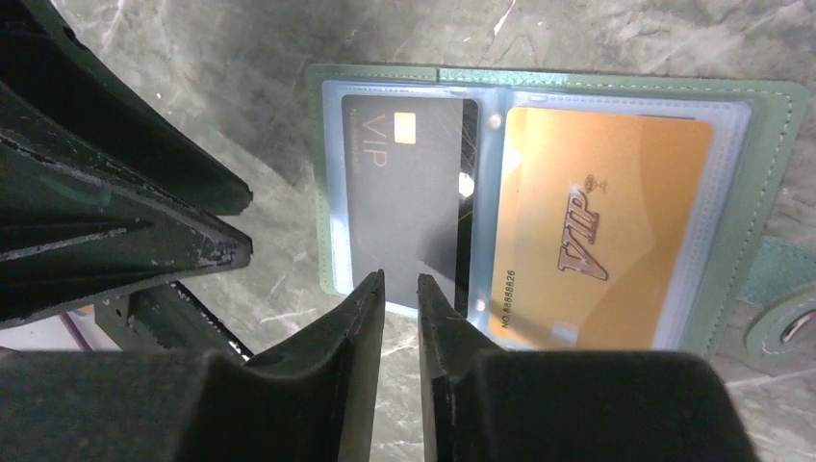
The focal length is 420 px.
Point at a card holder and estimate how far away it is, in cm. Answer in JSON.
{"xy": [743, 115], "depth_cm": 11.2}
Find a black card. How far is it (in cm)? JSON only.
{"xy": [409, 135], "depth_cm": 15.4}
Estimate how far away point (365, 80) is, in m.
0.16
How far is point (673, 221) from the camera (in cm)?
11.9
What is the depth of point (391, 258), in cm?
17.7
